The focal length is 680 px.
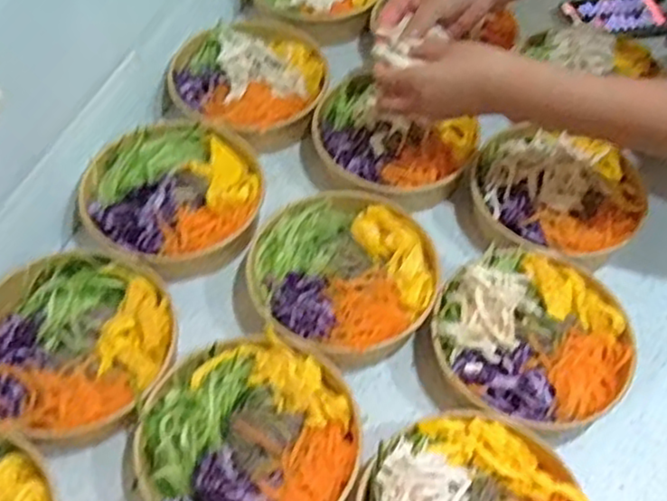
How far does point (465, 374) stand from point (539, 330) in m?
0.079

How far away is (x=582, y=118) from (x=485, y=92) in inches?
3.33

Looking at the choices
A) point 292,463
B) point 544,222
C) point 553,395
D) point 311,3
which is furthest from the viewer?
point 311,3

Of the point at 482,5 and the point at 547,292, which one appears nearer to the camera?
the point at 547,292

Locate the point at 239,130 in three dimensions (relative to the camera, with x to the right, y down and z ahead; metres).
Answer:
(-0.096, -0.123, 0.722)

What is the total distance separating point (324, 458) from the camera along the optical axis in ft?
1.730

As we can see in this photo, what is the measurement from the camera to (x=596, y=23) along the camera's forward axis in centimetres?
93.5

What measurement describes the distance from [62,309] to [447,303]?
1.098 feet

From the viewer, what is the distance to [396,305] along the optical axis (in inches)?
24.09

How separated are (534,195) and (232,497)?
407mm

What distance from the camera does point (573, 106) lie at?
58.6 centimetres

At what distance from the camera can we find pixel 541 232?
673 mm

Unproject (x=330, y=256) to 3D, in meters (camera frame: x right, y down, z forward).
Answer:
(-0.003, 0.006, 0.635)

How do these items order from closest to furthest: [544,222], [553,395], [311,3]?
[553,395]
[544,222]
[311,3]

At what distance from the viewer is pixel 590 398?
0.557m

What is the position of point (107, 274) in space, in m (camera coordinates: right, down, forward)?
(-0.200, 0.022, 0.611)

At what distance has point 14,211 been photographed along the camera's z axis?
633 millimetres

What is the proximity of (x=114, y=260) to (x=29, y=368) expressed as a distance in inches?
4.74

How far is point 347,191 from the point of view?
27.03 inches

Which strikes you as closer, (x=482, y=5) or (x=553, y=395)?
(x=553, y=395)

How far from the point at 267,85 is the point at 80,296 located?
305 millimetres

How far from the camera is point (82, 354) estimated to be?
0.558m

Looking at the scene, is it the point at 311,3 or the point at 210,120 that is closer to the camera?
the point at 210,120
